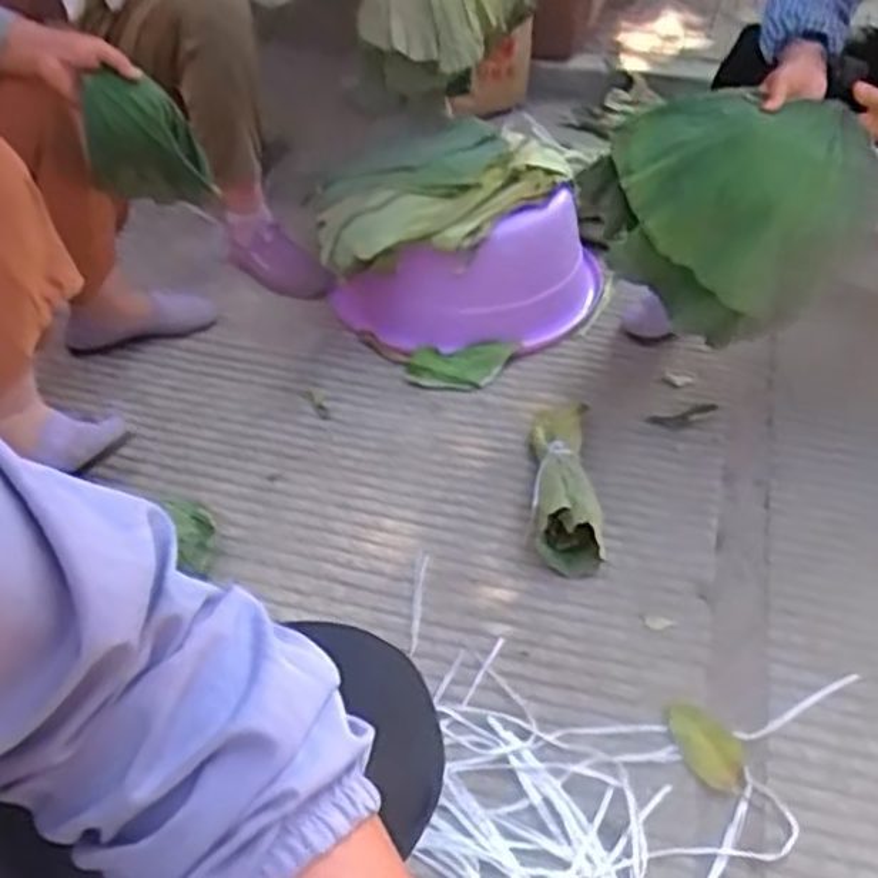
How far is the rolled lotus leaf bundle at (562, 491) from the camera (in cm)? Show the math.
Opposite edges: (559, 406), (570, 578)
Real span ≈ 22.0 cm
Span in pixels = √((570 − 559)² + (578 − 406)²) = 172 px
Focal length ≈ 930 px
Distance from the camera = focal length × real span ÷ span in pixels = 930 × 22.0 ÷ 172 = 119.0 cm
